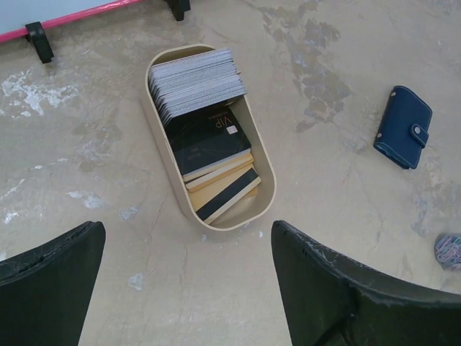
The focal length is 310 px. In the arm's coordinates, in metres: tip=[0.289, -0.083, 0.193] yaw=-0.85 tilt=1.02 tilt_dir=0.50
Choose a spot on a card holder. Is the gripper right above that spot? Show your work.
Card holder: pixel (403, 136)
Where the gripper would land: (135, 224)
Gap right in the image ≈ 0.371 m
Gap up in the image ≈ 0.124 m
Image right, in the arm's axes = (cos(yaw), sin(yaw)) = (cos(-0.85), sin(-0.85)) = (0.660, -0.751)
Image up, in the arm's axes = (-sin(yaw), cos(yaw)) = (0.751, 0.660)
Move = gap right · image right + gap up · image up = 0.371 · (0.660, -0.751) + 0.124 · (0.751, 0.660) = (0.338, -0.197) m
New position = tip + move = (0.289, -0.083) + (0.338, -0.197) = (0.627, -0.280) m
Length of the move = √(0.338² + (-0.197)²) = 0.391 m
Lined up (within 0.02 m)? 0.391 ≥ 0.02, so no
